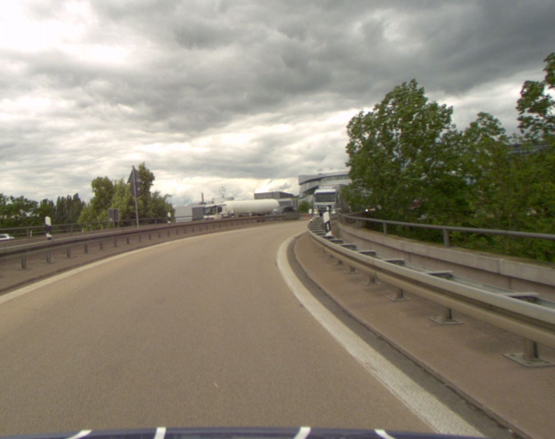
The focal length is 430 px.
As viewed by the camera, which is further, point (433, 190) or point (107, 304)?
point (433, 190)

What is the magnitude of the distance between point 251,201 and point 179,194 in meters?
24.9

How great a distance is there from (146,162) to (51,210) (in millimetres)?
28588

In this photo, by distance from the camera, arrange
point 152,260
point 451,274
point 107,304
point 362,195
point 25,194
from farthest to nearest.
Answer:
point 25,194 → point 362,195 → point 152,260 → point 451,274 → point 107,304

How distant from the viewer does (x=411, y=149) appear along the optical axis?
37.7 m

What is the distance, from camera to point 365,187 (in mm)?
42518

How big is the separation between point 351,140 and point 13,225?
3842cm

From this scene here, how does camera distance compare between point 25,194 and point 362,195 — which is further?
point 25,194

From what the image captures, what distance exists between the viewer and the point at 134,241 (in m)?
19.9

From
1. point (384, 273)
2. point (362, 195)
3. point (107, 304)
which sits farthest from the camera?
point (362, 195)

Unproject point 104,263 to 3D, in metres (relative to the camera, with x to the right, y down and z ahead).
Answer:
(-5.31, 1.38, 12.31)

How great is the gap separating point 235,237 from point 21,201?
1550 inches

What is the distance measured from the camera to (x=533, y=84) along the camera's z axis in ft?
133

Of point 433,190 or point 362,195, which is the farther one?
point 362,195

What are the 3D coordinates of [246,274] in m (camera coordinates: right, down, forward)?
(-0.81, 1.31, 10.30)

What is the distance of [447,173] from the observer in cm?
4028

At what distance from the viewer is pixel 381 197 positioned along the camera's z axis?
44.2m

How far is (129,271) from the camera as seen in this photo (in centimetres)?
1093

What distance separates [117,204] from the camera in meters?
27.0

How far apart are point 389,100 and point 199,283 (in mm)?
36437

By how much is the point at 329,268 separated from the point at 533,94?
114ft

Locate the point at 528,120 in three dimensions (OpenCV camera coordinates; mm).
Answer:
(18861, -7817, 40293)

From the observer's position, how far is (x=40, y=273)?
9668 mm
